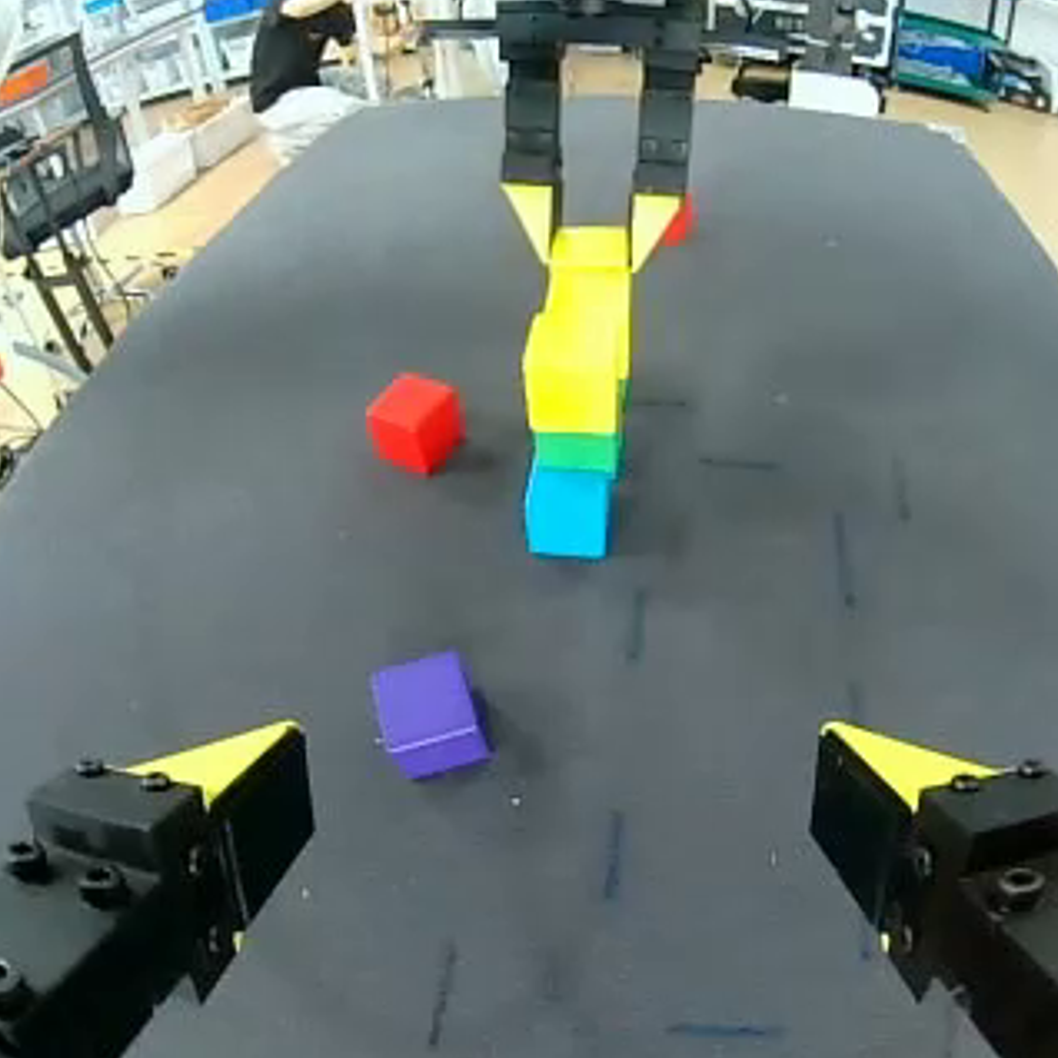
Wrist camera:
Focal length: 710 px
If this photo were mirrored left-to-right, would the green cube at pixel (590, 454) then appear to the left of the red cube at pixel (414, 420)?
yes
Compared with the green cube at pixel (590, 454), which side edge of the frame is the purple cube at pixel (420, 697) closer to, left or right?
left
